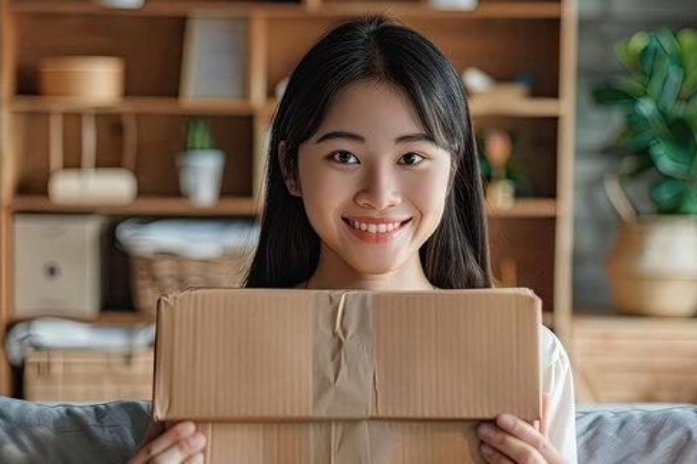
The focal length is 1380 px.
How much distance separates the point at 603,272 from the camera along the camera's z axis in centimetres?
467

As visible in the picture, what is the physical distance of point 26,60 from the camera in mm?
4637

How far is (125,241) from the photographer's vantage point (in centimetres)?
432

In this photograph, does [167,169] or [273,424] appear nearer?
[273,424]

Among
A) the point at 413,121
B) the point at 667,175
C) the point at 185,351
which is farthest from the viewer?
the point at 667,175

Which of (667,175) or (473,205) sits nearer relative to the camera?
(473,205)

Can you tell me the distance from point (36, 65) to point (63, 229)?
0.62 metres

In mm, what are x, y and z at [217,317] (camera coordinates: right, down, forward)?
(-125, 81, 1316)

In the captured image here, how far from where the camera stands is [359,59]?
164 centimetres

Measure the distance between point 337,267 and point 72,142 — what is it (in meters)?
3.14

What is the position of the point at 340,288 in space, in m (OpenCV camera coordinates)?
(-0.01, 0.07, 1.69)

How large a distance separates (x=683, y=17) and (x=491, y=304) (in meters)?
3.49

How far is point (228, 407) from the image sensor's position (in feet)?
4.25

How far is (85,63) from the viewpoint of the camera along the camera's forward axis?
14.2ft

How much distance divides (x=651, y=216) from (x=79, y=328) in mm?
1787

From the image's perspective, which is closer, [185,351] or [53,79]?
[185,351]

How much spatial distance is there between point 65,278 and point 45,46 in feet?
2.68

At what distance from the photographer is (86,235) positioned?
4385 mm

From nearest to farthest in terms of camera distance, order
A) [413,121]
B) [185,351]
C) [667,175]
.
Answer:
[185,351] → [413,121] → [667,175]

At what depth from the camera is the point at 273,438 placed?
1.31 meters

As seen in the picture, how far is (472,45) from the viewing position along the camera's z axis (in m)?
4.55

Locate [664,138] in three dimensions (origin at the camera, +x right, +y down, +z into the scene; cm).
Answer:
(95, -28, 416)

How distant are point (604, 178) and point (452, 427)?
11.2 feet
